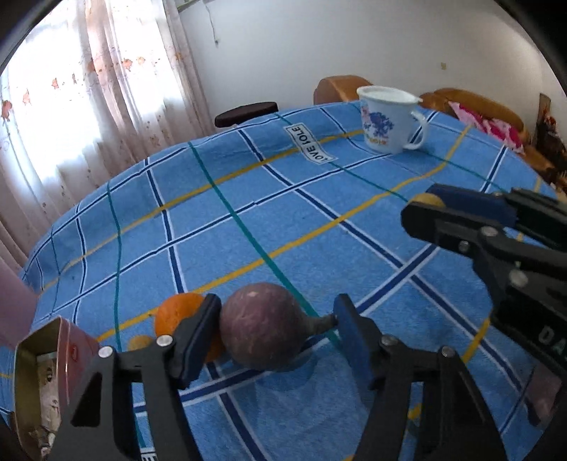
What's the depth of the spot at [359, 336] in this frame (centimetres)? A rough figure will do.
The depth is 8 cm.

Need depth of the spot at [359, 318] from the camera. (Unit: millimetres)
I'd say 89 mm.

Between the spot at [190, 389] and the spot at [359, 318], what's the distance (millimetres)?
I get 116 mm.

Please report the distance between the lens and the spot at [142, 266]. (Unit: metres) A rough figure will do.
The spot at [142, 266] sits about 0.20 m away.

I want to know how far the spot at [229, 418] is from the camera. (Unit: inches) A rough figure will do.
Looks like 4 in.

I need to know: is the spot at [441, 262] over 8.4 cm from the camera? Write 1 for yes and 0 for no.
1

